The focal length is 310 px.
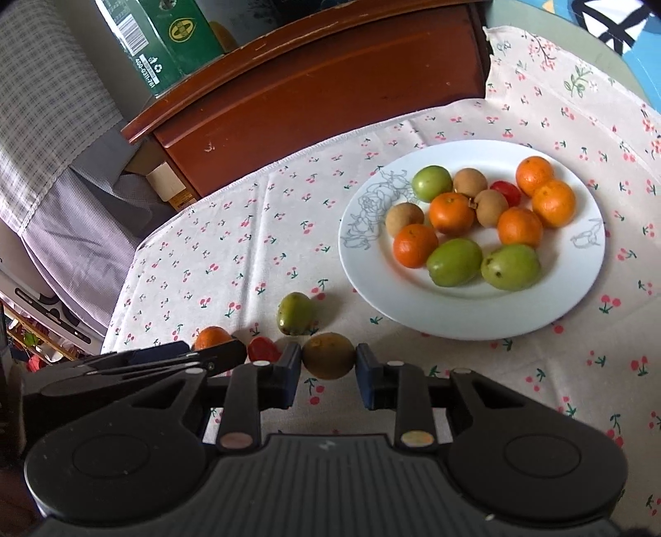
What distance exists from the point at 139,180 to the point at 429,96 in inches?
21.16

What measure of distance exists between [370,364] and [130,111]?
0.872 metres

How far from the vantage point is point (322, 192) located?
0.308 m

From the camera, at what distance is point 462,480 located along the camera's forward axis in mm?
42

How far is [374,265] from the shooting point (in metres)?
0.209

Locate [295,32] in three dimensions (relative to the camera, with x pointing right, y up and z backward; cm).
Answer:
(-3.2, 25.5, -24.4)

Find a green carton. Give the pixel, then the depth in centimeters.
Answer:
[165, 37], 22.9 centimeters

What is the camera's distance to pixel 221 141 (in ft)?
1.161

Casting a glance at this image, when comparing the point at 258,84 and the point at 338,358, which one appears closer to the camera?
the point at 338,358

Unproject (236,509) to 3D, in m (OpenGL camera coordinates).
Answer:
(-0.014, -0.037, -0.037)

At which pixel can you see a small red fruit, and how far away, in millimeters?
[263,349], 197 millimeters

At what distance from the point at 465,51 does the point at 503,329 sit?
13.07 inches

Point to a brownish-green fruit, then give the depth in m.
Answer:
(328, 355), 0.132 m

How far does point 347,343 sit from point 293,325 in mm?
74

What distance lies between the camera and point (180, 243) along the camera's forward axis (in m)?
0.374

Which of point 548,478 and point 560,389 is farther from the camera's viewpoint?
point 560,389

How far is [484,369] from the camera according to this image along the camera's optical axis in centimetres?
14.5

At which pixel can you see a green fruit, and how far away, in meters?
[294,312], 0.204 meters

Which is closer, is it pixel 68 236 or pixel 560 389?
pixel 560 389

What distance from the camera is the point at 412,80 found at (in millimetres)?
303

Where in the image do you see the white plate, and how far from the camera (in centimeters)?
(413,305), 17.7 centimeters

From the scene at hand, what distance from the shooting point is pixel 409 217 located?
0.204 meters
